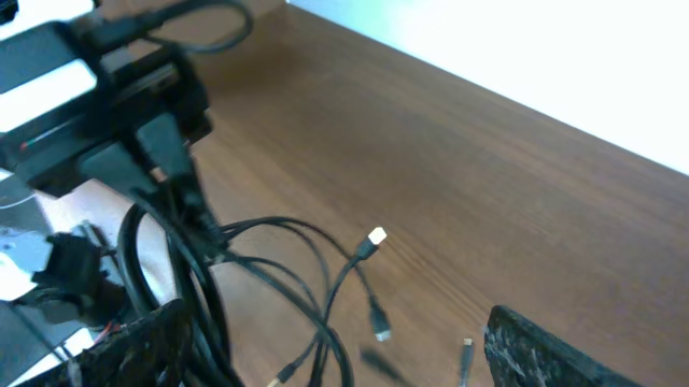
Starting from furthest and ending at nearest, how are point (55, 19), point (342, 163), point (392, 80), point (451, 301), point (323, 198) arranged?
point (392, 80), point (342, 163), point (323, 198), point (451, 301), point (55, 19)

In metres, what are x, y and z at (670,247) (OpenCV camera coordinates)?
(0.464, 0.078, 0.489)

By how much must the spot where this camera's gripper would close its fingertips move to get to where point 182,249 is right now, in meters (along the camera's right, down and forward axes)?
(-0.076, -0.007, 0.071)

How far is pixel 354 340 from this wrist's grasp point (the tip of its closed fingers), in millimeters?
405

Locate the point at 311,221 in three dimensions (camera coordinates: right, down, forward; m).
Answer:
(-0.050, 0.049, 0.583)

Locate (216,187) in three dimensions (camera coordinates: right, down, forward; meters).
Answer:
(-0.233, -0.010, 0.653)

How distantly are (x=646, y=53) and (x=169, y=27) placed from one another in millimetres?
949

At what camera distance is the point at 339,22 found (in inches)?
37.26

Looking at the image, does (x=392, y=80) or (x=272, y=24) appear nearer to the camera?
(x=392, y=80)

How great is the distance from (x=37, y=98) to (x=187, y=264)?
0.299 feet

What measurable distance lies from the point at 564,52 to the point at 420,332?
511 mm

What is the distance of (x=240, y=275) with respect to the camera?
540 millimetres

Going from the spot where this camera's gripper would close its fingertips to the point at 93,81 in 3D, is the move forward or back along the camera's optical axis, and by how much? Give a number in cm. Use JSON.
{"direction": "forward", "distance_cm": 2.3}

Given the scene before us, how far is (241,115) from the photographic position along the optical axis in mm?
768

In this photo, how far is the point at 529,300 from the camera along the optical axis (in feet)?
1.539

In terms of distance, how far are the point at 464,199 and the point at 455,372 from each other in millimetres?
265

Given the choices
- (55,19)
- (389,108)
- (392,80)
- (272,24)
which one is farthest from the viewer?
(272,24)

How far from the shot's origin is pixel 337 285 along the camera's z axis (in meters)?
0.501

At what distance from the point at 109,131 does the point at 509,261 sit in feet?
1.661

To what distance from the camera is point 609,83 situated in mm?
556

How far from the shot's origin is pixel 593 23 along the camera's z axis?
0.522 meters

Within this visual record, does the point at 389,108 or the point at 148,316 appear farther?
the point at 389,108

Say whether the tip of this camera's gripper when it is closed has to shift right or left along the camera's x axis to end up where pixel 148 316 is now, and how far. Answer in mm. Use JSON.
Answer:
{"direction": "left", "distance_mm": 43}

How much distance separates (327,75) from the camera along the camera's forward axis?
82.0 centimetres

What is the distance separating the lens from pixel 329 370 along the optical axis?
1.464 ft

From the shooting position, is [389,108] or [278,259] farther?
[389,108]

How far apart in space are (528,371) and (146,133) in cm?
18.2
